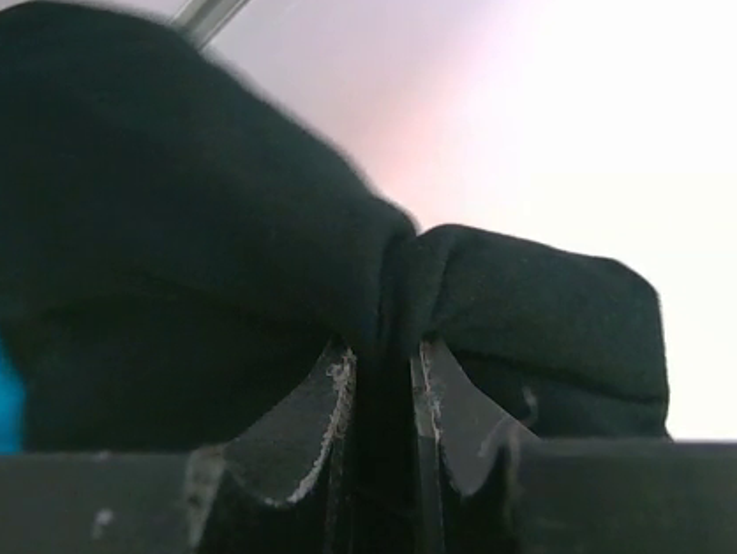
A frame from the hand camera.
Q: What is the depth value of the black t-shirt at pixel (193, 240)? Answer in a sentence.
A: The camera is 6.9 inches from the black t-shirt at pixel (193, 240).
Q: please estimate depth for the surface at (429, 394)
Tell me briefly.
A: Looks like 4.2 inches.
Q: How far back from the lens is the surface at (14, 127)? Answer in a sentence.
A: It's roughly 7.2 inches from the lens.
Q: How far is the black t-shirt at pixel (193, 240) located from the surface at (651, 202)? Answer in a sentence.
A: The distance is about 15.8 inches.
